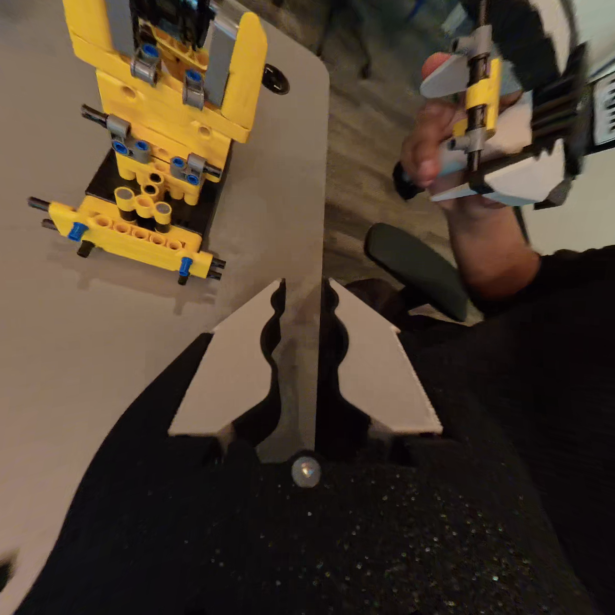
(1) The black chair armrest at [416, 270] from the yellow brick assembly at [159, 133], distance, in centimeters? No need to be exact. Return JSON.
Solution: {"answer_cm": 37}
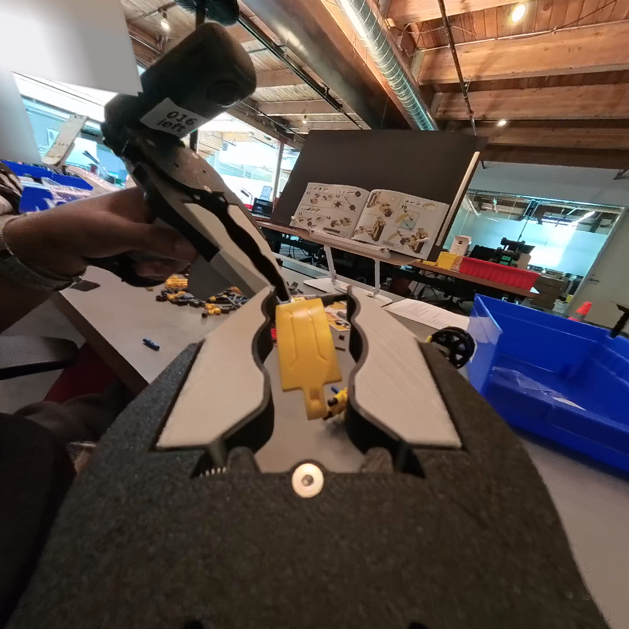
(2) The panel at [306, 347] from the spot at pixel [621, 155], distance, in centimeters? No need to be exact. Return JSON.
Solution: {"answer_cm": 782}
